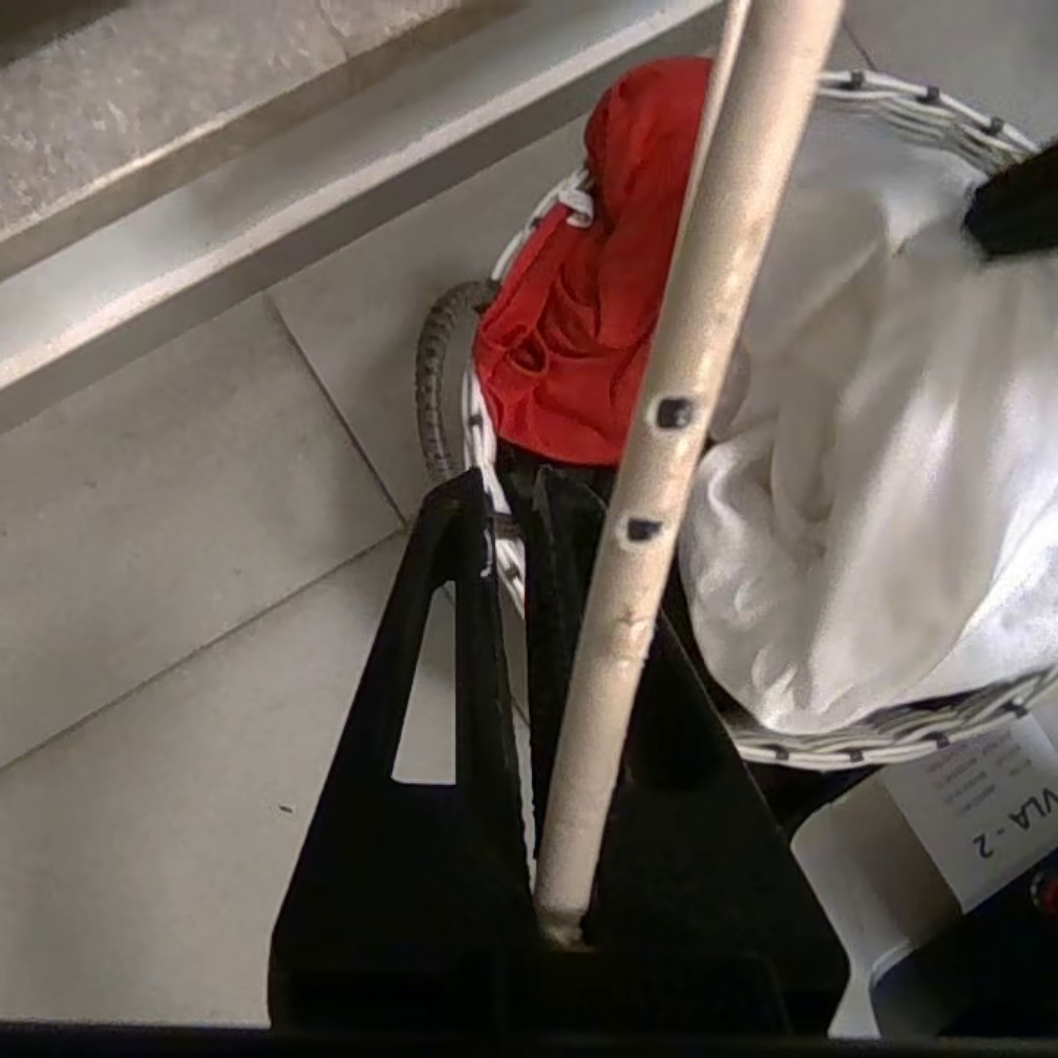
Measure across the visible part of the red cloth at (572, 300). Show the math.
True size: about 18.9 cm
Edges: (535, 451), (630, 71)
Size in pixels = sqrt((630 - 535)^2 + (451 - 71)^2) = 392 px
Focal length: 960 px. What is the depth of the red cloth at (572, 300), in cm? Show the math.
Depth = focal length * true size / size in pixels = 960 * 18.9 / 392 = 46.3 cm
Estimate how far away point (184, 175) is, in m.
0.574
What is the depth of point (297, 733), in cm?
78.6
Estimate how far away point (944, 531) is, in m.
0.417
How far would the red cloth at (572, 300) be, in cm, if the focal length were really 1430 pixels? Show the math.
Depth = focal length * true size / size in pixels = 1430 * 18.9 / 392 = 68.9 cm
